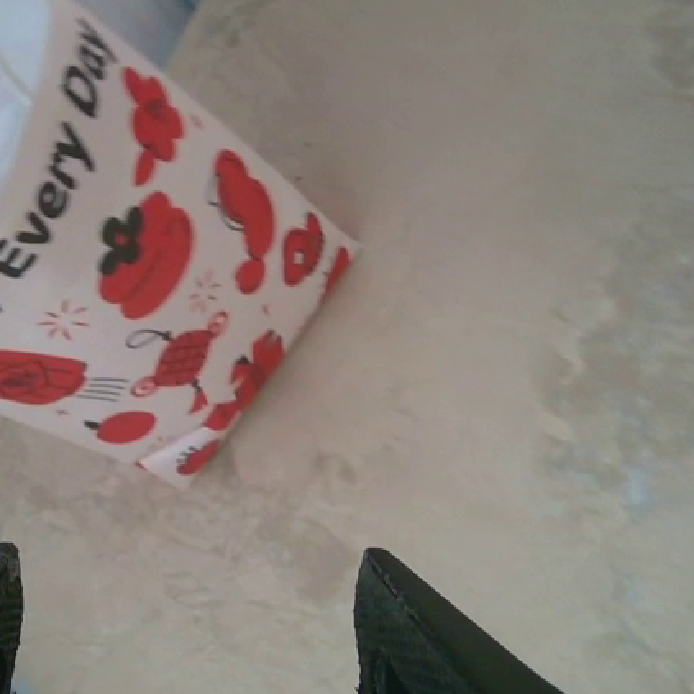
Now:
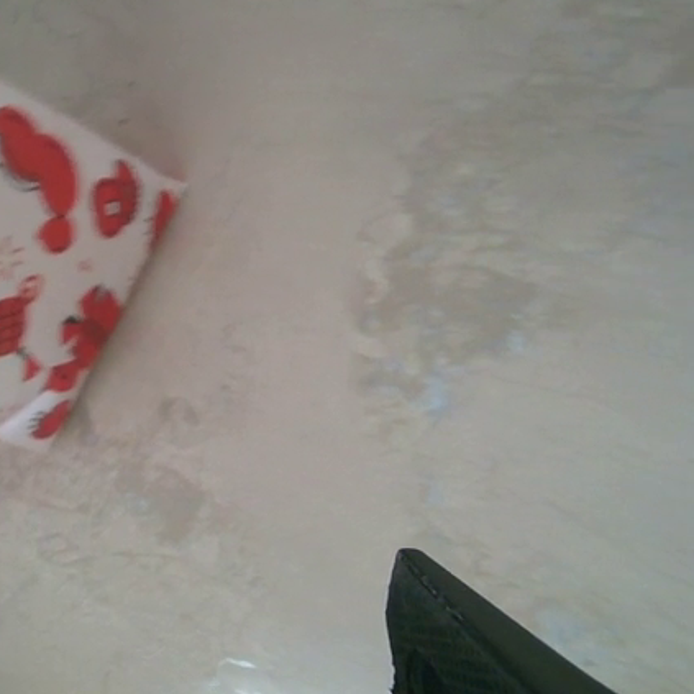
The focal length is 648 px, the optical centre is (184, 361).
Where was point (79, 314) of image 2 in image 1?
[250, 355]
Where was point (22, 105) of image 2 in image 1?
[239, 151]
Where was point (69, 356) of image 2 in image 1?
[232, 396]
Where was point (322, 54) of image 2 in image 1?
[522, 133]
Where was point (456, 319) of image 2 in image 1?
[667, 411]
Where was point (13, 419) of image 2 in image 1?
[166, 450]
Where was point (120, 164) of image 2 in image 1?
[310, 217]
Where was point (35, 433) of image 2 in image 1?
[180, 468]
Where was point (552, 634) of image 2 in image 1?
out of view
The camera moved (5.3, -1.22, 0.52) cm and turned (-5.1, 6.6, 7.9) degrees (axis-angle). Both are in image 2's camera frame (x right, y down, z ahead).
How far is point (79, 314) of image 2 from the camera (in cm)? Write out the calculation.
In image 1: (250, 355)
Lens distortion: small
Corrected for the turn = (250, 355) rotated by (5.1, -6.6, -7.9) degrees = (170, 294)
Shift in x = 170 − 79 = 91 px
Pixels from centre = 170 − 184 = -14 px
Depth = (focal length × move right − pixels from centre × move ahead) / shift = (648 × 5.3 − (-14) × 0.52) / 91 = (3434.4 − (-7.28)) / 91 = 3441.68 / 91 = 37.8 cm
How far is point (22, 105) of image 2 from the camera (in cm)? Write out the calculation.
In image 1: (239, 151)
Lens distortion: small
Corrected for the turn = (239, 151) rotated by (5.1, -6.6, -7.9) degrees = (131, 85)
Shift in x = 131 − 22 = 109 px
Pixels from centre = 131 − 184 = -53 px
Depth = (focal length × move right − pixels from centre × move ahead) / shift = (648 × 5.3 − (-53) × 0.52) / 109 = (3434.4 − (-27.56)) / 109 = 3461.96 / 109 = 31.8 cm
